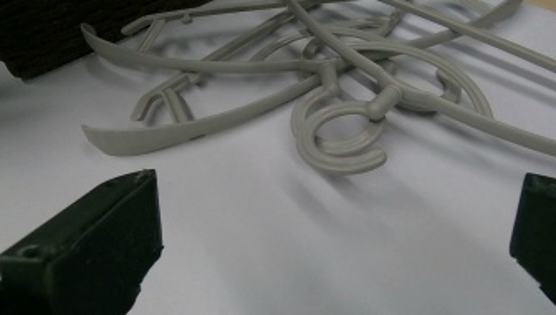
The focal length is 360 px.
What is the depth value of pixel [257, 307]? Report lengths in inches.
7.5 inches

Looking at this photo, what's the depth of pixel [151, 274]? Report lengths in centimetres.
21.1 centimetres

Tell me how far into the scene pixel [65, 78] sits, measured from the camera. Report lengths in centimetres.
34.1 centimetres

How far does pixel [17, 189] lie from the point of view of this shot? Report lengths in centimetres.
26.4 centimetres

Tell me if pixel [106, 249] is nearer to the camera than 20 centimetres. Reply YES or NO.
YES

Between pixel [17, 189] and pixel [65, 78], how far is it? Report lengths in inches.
4.9 inches

